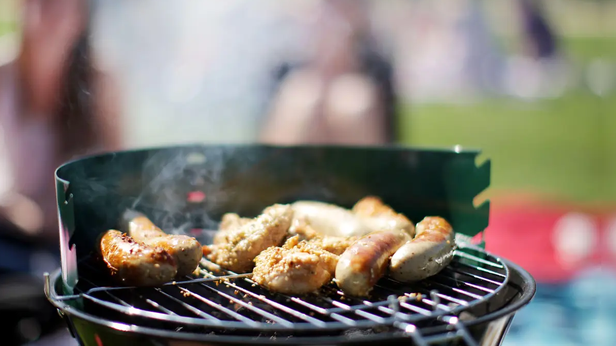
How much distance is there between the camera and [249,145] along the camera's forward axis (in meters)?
3.28

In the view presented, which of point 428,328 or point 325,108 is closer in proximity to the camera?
point 428,328

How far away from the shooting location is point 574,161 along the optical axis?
24.4 feet

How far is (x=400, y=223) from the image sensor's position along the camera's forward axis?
276 cm

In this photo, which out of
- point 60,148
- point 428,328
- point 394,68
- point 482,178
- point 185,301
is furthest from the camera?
point 394,68

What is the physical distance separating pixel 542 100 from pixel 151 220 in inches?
220

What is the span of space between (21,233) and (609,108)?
6549 mm

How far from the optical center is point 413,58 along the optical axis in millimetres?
6485

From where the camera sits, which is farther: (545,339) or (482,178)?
(545,339)

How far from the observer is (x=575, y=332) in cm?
642

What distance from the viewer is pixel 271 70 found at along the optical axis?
6.07 meters

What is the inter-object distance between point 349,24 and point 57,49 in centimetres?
283

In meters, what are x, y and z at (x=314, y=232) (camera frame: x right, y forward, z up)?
(0.03, 2.77, -0.27)

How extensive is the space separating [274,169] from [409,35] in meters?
3.63

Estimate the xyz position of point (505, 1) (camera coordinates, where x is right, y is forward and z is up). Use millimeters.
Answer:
(2261, 7182, 1967)

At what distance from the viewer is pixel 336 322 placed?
6.90 ft

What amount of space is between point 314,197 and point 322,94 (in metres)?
2.85

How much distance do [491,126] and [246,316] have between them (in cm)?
562

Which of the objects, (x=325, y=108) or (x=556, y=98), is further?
(x=556, y=98)

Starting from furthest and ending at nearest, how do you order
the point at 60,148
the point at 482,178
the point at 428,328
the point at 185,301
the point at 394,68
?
the point at 394,68 → the point at 60,148 → the point at 482,178 → the point at 185,301 → the point at 428,328

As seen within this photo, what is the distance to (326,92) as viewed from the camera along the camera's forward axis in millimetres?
6091

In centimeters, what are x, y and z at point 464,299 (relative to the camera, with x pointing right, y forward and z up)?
(58, 231, -47)

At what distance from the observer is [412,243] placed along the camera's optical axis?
7.88ft
